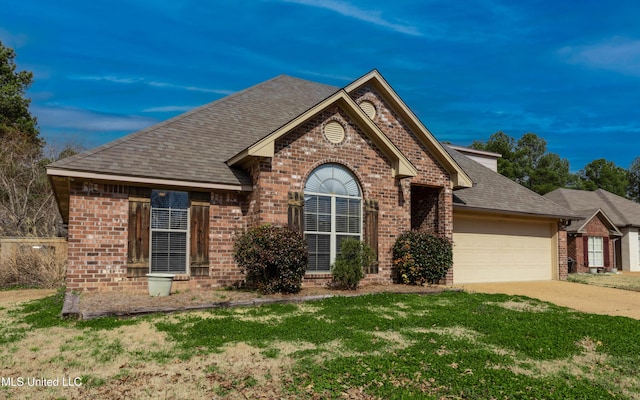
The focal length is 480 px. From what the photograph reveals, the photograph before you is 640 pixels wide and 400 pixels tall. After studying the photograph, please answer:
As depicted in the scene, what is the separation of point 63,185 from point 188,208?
10.6 feet

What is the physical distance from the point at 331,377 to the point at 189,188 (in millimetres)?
7507

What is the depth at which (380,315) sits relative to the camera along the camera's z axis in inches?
360

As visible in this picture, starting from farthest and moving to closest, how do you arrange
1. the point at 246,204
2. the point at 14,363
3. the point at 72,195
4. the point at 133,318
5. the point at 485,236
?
the point at 485,236, the point at 246,204, the point at 72,195, the point at 133,318, the point at 14,363

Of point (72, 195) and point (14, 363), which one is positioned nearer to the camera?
point (14, 363)

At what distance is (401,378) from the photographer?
5.56 meters

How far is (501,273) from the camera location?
17656 millimetres

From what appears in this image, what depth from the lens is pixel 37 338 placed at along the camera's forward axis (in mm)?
7137

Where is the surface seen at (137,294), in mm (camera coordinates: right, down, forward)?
(-4040, 2092, 10578)

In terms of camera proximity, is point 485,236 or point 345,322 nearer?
point 345,322

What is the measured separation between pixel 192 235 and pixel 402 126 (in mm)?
7230

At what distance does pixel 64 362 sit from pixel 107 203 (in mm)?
5655

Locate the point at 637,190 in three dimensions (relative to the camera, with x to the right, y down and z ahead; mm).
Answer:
(37123, -1111, 55875)

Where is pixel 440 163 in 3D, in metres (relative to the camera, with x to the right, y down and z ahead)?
(3.76, -1.14, 14.92)

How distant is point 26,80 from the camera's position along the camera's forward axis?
1267 inches

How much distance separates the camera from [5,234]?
2602 centimetres

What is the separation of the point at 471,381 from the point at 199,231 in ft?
26.5

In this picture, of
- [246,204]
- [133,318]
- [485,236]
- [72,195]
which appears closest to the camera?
[133,318]

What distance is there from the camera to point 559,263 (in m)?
19.0

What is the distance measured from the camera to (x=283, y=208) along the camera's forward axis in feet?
39.4

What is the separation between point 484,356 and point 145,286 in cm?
790

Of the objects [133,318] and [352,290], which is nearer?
[133,318]

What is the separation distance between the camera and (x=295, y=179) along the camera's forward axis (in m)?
12.2
